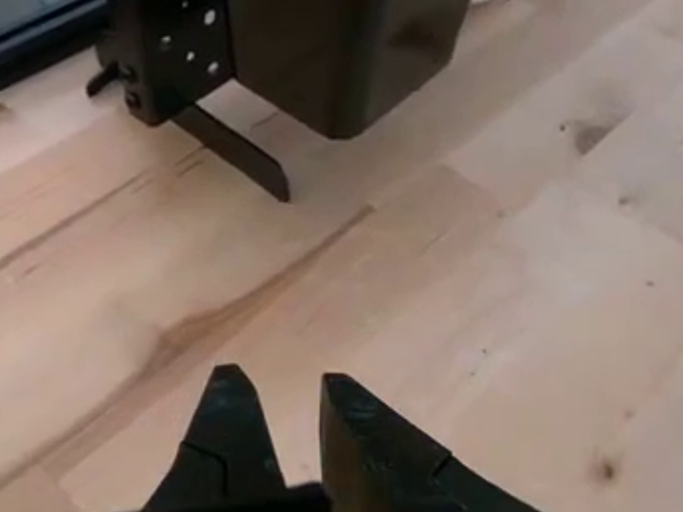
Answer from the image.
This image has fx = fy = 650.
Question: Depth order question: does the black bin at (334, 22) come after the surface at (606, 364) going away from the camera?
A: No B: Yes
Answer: A

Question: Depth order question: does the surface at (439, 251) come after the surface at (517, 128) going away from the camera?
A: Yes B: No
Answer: B

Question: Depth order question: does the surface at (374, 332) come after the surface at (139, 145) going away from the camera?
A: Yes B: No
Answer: B

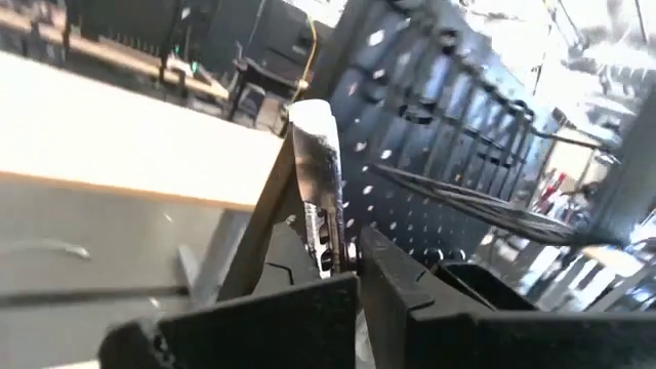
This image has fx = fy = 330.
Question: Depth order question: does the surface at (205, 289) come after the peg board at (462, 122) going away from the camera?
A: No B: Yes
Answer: B

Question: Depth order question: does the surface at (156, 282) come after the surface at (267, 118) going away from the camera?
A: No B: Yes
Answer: A

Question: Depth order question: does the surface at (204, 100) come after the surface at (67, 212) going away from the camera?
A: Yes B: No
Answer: A

